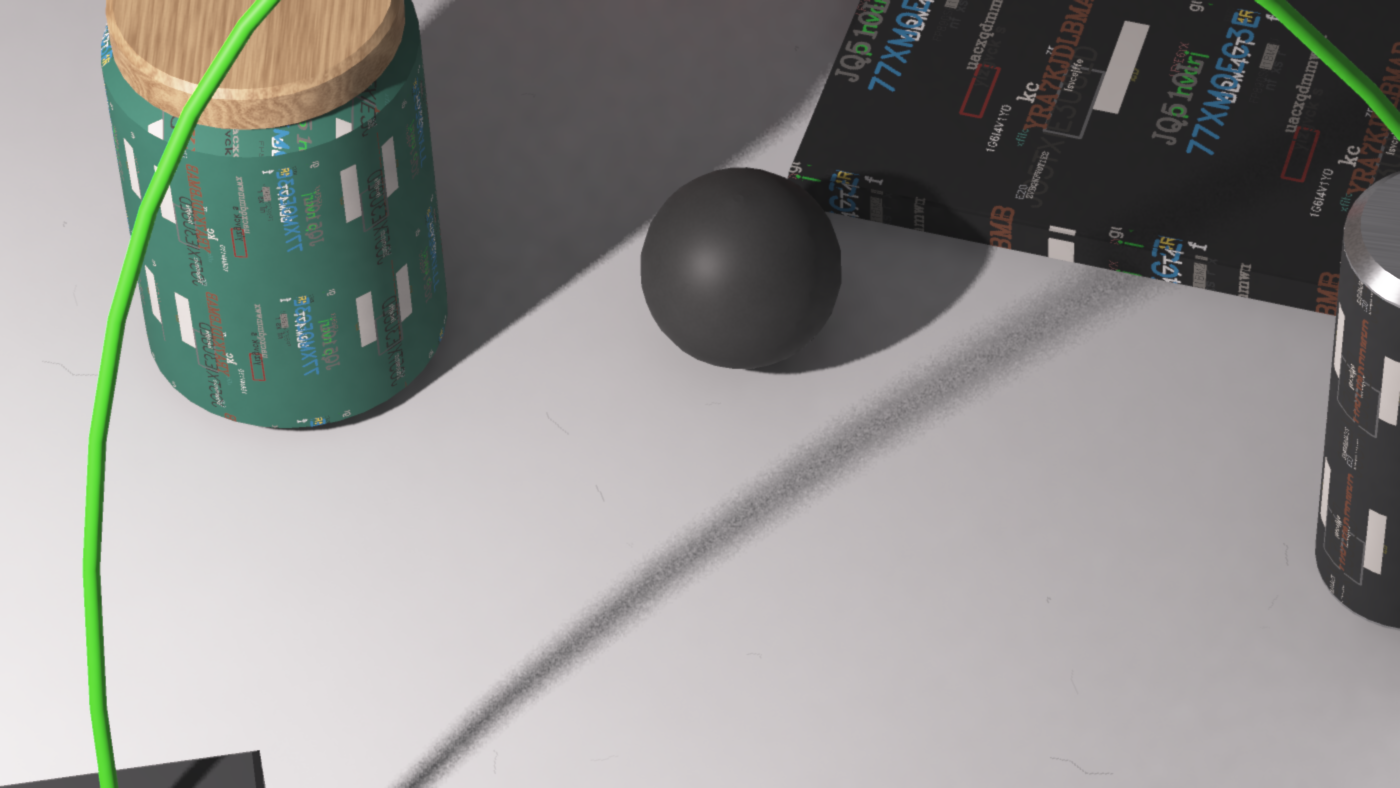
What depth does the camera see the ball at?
Approx. 1.41 m.

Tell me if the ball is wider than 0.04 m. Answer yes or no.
Yes.

